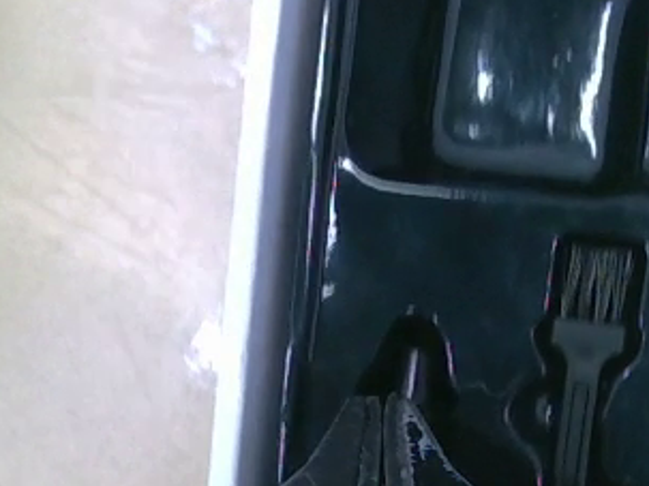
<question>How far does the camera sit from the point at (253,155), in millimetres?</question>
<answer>Around 149mm.</answer>
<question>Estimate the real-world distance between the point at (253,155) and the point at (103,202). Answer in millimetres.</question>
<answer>Approximately 96mm.</answer>
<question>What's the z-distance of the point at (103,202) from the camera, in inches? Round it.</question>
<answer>About 9in from the camera.</answer>
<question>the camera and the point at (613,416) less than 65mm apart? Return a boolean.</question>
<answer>false</answer>
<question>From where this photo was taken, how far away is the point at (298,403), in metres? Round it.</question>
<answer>0.15m.</answer>
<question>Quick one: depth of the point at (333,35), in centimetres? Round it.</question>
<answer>Depth: 15cm.</answer>
